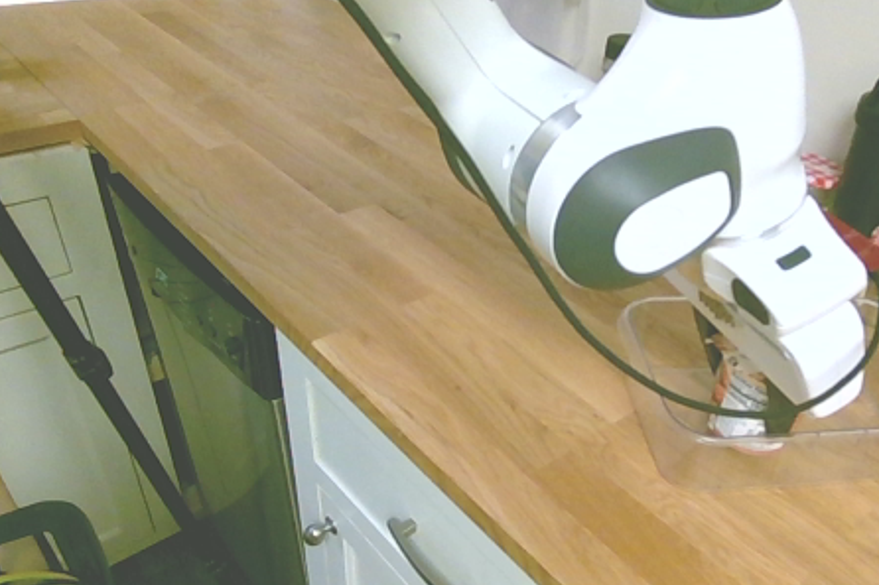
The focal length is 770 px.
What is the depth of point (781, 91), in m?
0.391
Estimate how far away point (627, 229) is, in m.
0.378
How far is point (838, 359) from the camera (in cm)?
45.7
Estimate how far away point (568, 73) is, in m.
0.443
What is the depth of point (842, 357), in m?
0.458
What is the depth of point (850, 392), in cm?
47.8
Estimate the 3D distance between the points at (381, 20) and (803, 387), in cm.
31.6
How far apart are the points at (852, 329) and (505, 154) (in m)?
0.227
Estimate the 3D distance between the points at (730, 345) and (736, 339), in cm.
7.8
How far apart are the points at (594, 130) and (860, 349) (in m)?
0.214
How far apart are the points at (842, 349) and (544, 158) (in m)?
0.212
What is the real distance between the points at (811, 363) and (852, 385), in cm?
4.3
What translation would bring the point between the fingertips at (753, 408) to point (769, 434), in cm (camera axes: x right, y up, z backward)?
0.2, -1.6, 3.6
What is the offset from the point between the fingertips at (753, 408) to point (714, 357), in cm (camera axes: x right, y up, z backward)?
-3.4, 4.2, 0.7
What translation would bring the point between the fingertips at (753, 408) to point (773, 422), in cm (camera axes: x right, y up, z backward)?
-0.1, -0.5, 5.6
